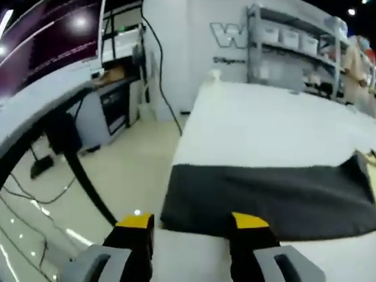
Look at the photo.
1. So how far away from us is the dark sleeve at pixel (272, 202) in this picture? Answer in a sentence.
It's about 12.7 centimetres away.
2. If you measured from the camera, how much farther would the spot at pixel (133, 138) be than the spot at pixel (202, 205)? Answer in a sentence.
That's about 185.8 centimetres.
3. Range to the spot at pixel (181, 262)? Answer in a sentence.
I'd say 8.9 centimetres.
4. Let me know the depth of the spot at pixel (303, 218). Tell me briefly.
Depth: 10.2 centimetres.
